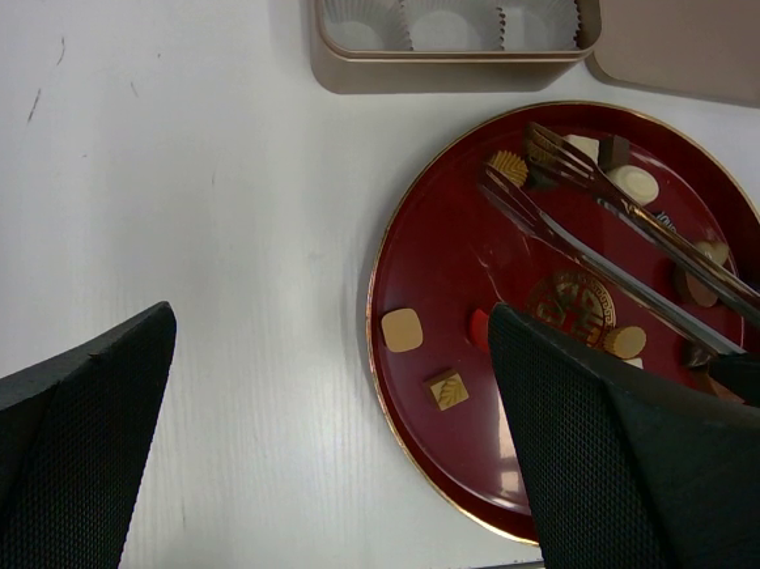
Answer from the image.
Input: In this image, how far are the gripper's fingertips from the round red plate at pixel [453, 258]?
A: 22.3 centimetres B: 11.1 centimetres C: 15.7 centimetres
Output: A
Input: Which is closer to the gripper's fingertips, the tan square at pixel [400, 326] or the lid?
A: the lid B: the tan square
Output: B
